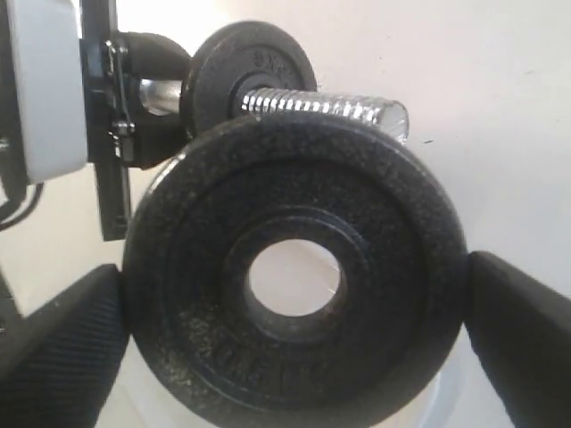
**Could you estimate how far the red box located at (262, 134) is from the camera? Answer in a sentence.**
There isn't a red box in this view.

